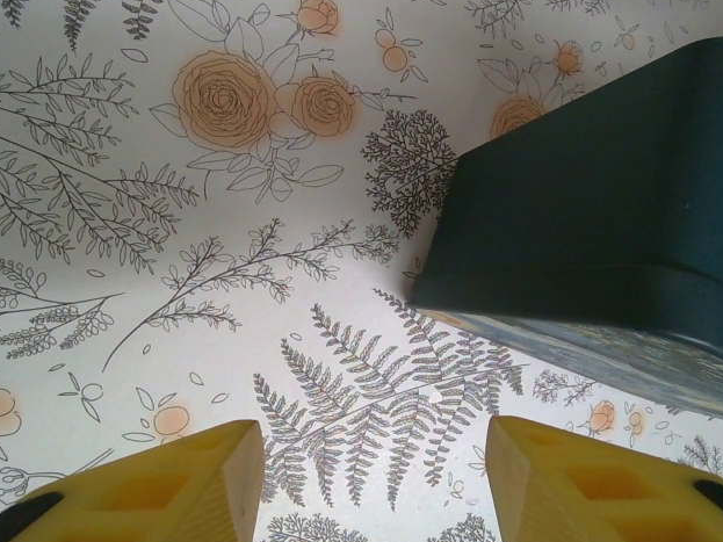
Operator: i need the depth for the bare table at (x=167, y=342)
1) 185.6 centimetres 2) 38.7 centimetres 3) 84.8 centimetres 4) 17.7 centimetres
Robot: 4
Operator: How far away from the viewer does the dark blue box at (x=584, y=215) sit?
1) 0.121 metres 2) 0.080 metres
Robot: 1
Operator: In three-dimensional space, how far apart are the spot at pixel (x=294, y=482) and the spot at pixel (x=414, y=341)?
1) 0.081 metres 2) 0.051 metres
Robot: 1
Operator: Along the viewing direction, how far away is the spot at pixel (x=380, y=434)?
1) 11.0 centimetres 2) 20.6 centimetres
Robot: 2
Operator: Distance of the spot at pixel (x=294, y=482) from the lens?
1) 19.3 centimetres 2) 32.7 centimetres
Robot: 1
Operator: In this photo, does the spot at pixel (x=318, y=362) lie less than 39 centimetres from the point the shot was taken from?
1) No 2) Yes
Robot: 2
